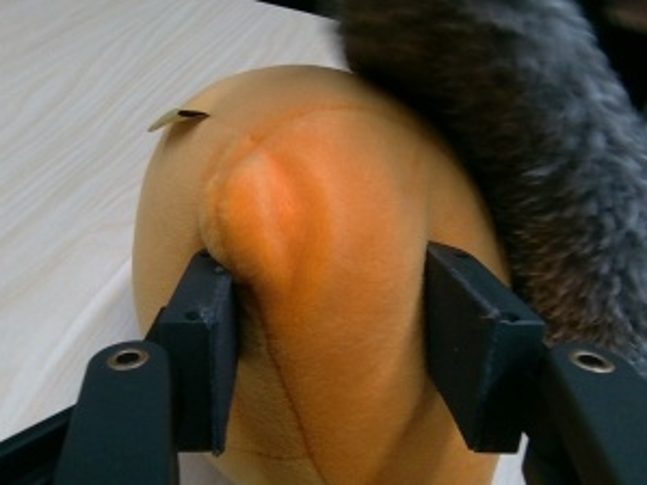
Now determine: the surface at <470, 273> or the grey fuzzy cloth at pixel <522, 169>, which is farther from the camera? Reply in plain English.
Probably the grey fuzzy cloth at pixel <522, 169>.

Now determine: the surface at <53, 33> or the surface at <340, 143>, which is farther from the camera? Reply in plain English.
Probably the surface at <53, 33>.

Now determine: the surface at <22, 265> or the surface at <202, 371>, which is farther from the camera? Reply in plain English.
Probably the surface at <22, 265>.

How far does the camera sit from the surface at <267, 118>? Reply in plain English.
94 mm.

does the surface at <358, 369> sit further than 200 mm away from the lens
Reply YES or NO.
NO

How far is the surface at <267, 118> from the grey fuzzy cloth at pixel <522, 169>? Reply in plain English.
Roughly 63 mm in a straight line.

